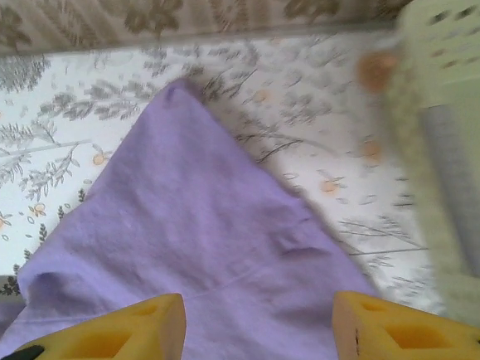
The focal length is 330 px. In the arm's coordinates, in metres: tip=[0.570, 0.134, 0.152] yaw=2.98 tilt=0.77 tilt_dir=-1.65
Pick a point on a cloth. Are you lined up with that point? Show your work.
Cloth: at (181, 215)
Where the gripper would land if lowered vertically: (273, 300)
Offset right in the picture: about -0.064 m
Offset up in the picture: about 0.059 m
Picture right, in the arm's axes = (cos(yaw), sin(yaw)) = (cos(2.98), sin(2.98)) = (-0.987, 0.161)
Picture up, in the arm's axes = (-sin(yaw), cos(yaw)) = (-0.161, -0.987)
Move = offset right * picture right + offset up * picture up = -0.064 * (-0.987, 0.161) + 0.059 * (-0.161, -0.987) = (0.054, -0.069) m
Target = tip + move = (0.570, 0.134) + (0.054, -0.069) = (0.624, 0.065) m
Distance to move = sqrt(0.054^2 + (-0.069)^2) = 0.088 m
Lined up (within 0.02 m)? 0.088 >= 0.02, so no
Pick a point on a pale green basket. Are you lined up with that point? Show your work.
Pale green basket: at (453, 92)
Where the gripper would land if lowered vertically: (273, 300)
Offset right in the picture: about 0.139 m
Offset up in the picture: about 0.142 m
Picture right, in the arm's axes = (cos(yaw), sin(yaw)) = (cos(2.98), sin(2.98)) = (-0.987, 0.161)
Picture up, in the arm's axes = (-sin(yaw), cos(yaw)) = (-0.161, -0.987)
Move = offset right * picture right + offset up * picture up = 0.139 * (-0.987, 0.161) + 0.142 * (-0.161, -0.987) = (-0.160, -0.118) m
Target = tip + move = (0.570, 0.134) + (-0.160, -0.118) = (0.410, 0.016) m
Distance to move = sqrt((-0.160)^2 + (-0.118)^2) = 0.199 m
Lined up (within 0.02 m)? 0.199 >= 0.02, so no
